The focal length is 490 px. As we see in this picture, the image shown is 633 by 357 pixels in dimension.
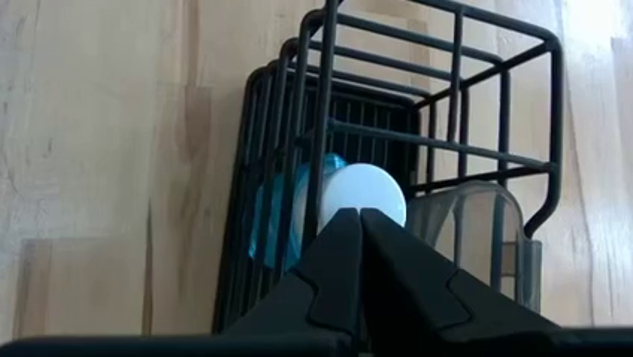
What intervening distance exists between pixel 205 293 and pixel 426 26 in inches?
6.66

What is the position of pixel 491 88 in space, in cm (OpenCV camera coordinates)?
(9.4, -4.8, 25.9)

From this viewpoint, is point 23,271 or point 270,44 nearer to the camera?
point 23,271

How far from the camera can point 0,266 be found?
0.587 feet

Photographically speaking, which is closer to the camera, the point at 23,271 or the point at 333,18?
the point at 333,18

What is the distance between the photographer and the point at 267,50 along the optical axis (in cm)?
21.9

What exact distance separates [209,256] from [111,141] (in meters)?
0.061

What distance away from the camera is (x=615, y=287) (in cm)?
28.0

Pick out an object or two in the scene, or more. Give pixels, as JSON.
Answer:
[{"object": "clear cup", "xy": [479, 238]}, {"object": "toothbrushing station", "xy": [397, 171]}, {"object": "white-capped blue bottle", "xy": [345, 203]}]

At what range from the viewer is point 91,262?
18.9 cm

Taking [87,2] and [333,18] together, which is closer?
[333,18]

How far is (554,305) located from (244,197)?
7.11 inches

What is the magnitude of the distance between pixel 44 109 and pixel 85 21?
3.9 centimetres

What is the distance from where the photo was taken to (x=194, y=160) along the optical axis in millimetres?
205

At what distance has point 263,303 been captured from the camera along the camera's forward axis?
0.066 metres

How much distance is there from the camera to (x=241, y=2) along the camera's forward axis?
216mm

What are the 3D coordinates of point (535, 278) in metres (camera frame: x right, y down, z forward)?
(0.068, 0.031, 0.152)

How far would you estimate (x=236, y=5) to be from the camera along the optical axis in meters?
0.216
